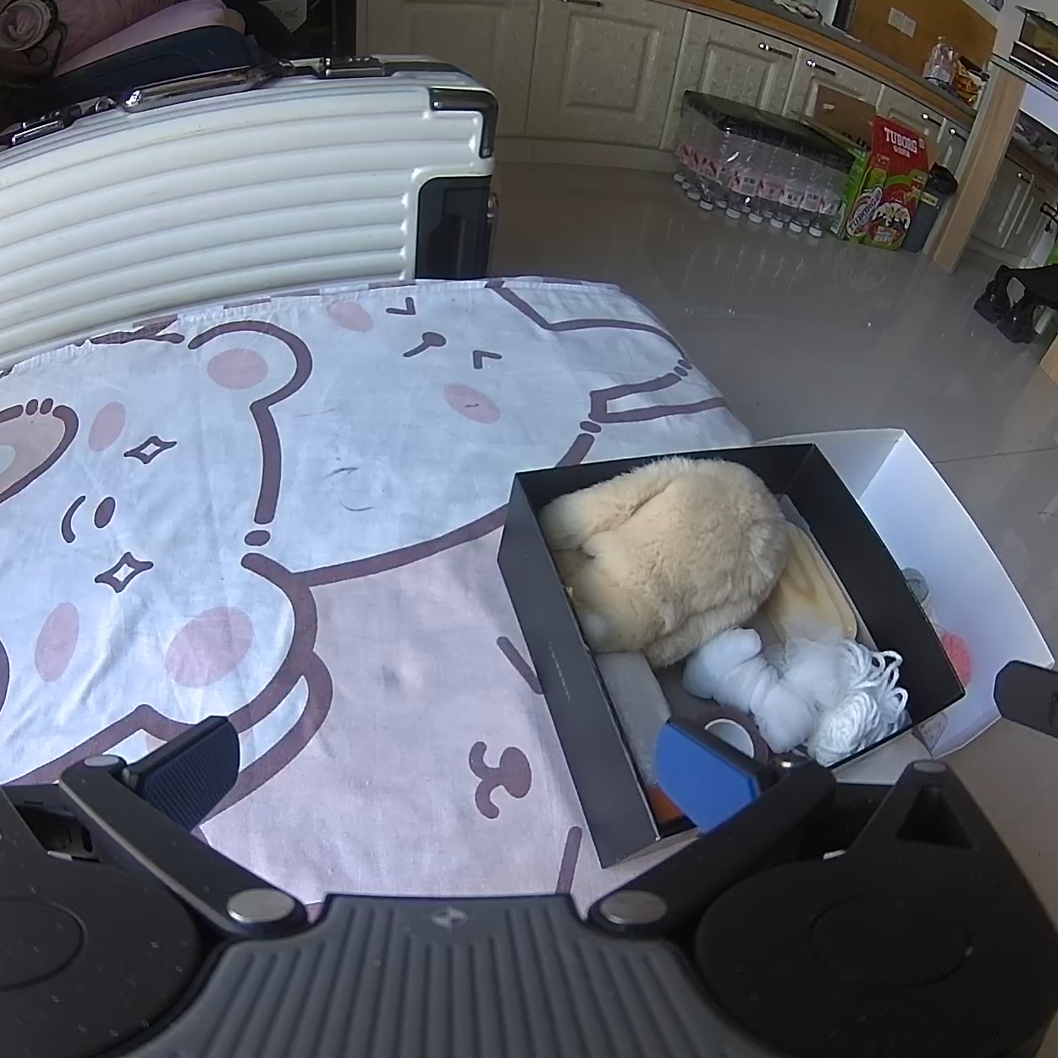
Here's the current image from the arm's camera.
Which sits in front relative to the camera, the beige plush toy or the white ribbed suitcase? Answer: The beige plush toy.
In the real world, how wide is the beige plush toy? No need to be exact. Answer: I'd put it at 9 centimeters.
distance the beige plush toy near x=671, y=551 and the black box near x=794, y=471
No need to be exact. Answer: I get 15 centimeters.
